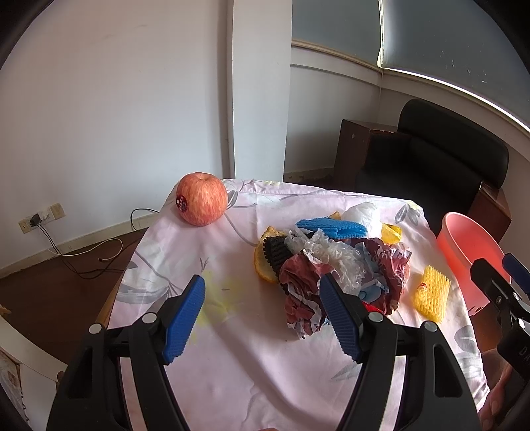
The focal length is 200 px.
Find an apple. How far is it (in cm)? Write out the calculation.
Pixel: (201, 199)
Opposite edges: (175, 199), (227, 199)
Apparent size = 227 - 175 = 52 px
Real size: about 7.8 cm
Depth = focal length * real size / apparent size = 200 * 7.8 / 52 = 30.0 cm
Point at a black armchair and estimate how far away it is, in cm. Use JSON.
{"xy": [424, 150], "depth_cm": 86.1}
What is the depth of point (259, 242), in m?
0.27
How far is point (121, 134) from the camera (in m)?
0.70
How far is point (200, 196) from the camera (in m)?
0.27
